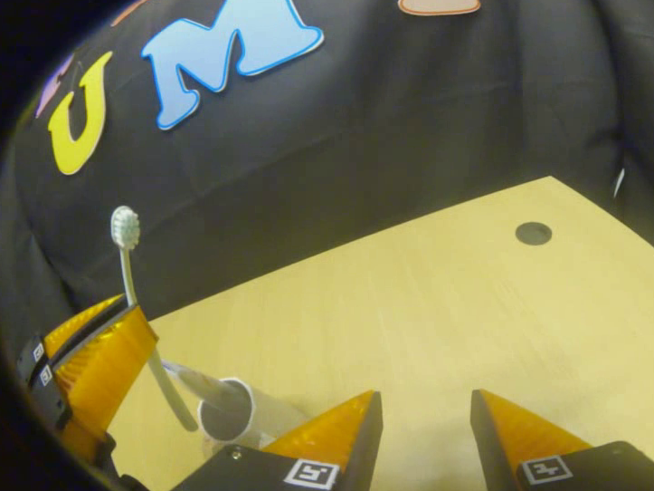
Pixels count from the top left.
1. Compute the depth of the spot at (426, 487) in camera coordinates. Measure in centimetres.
About 14.8 cm.
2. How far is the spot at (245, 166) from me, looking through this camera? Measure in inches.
About 19.0 in from the camera.
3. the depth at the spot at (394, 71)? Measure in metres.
I'd estimate 0.382 m.
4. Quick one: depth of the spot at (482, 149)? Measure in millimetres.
About 442 mm from the camera.
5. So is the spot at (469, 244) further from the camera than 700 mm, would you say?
nope
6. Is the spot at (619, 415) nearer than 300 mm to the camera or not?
yep
